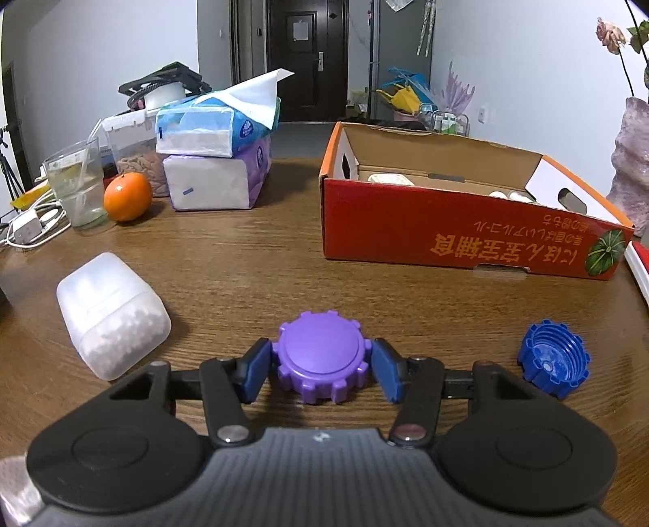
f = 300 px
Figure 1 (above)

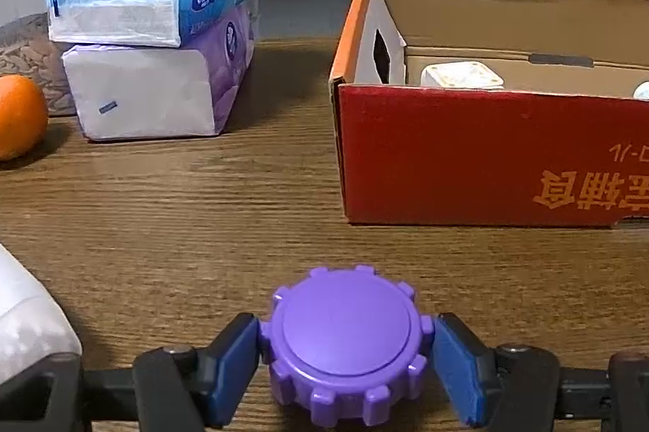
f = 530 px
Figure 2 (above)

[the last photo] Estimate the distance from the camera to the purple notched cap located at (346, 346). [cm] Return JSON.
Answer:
{"value_cm": 13.9}
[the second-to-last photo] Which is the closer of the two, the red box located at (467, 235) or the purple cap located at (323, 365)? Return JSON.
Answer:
{"value": "purple cap"}
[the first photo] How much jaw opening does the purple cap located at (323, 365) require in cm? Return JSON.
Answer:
{"value_cm": 4.3}
